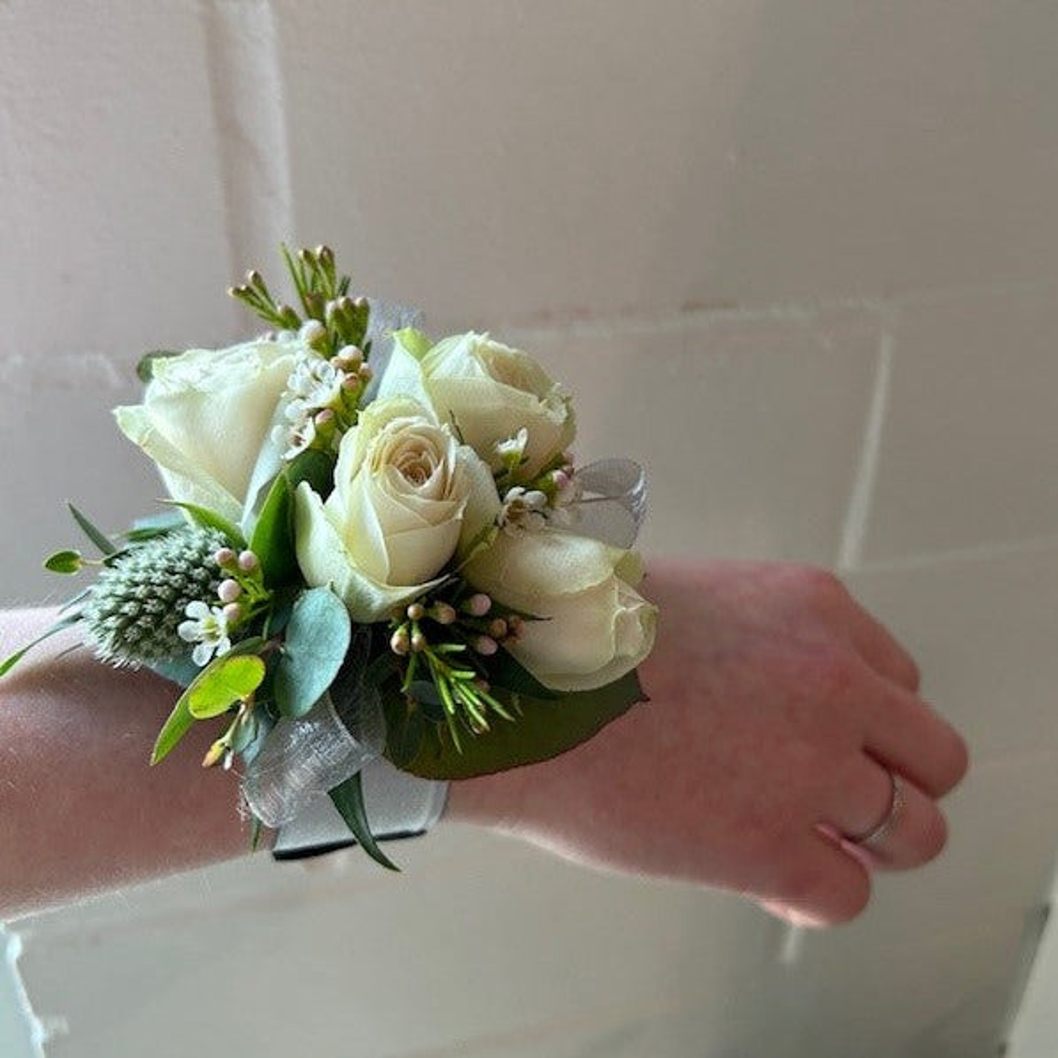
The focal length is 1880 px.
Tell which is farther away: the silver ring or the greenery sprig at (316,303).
The silver ring is further.
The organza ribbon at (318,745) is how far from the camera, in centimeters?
35.7 centimeters, roughly.
